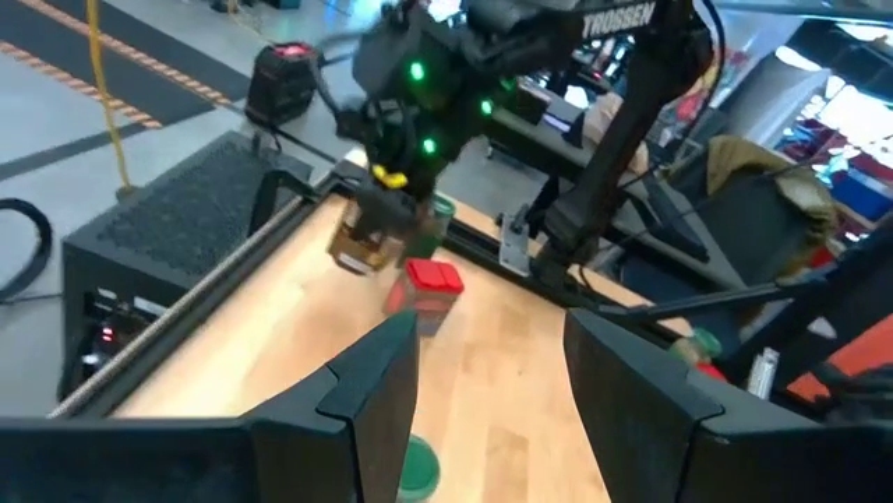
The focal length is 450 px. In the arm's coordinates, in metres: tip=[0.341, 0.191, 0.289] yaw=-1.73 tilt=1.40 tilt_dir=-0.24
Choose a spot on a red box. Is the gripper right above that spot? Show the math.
Red box: pixel (424, 288)
Spot straight below the gripper: below the image
Error right in the image ≈ 0.048 m
Error up in the image ≈ 0.313 m
Image right, in the arm's axes = (cos(yaw), sin(yaw)) = (cos(-1.73), sin(-1.73)) = (-0.159, -0.987)
Image up, in the arm's axes = (-sin(yaw), cos(yaw)) = (0.987, -0.159)
Move = error right · image right + error up · image up = 0.048 · (-0.159, -0.987) + 0.313 · (0.987, -0.159) = (0.301, -0.097) m
Target = tip + move = (0.341, 0.191) + (0.301, -0.097) = (0.642, 0.094) m
Length of the move = √(0.301² + (-0.097)²) = 0.316 m
Lined up (within 0.02 m)? 0.316 ≥ 0.02, so no
